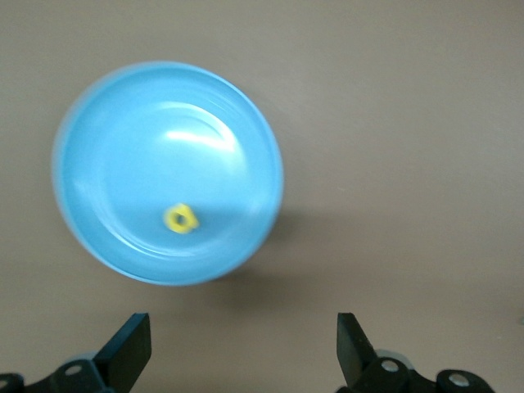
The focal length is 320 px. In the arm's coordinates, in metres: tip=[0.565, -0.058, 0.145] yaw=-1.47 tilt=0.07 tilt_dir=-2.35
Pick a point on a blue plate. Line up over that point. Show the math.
Blue plate: at (168, 178)
Where the gripper would land: (246, 248)
Gap right in the picture ~ -0.073 m
Gap up in the picture ~ 0.065 m
Picture right, in the arm's axes = (cos(yaw), sin(yaw)) = (cos(-1.47), sin(-1.47)) = (0.101, -0.995)
Picture up, in the arm's axes = (-sin(yaw), cos(yaw)) = (0.995, 0.101)
Move = gap right * picture right + gap up * picture up = -0.073 * (0.101, -0.995) + 0.065 * (0.995, 0.101) = (0.057, 0.079) m
Target = tip + move = (0.565, -0.058) + (0.057, 0.079) = (0.622, 0.021) m
Length of the move = sqrt(0.057**2 + 0.079**2) = 0.097 m
Lined up before the move (within 0.02 m)? 0.097 >= 0.02, so no
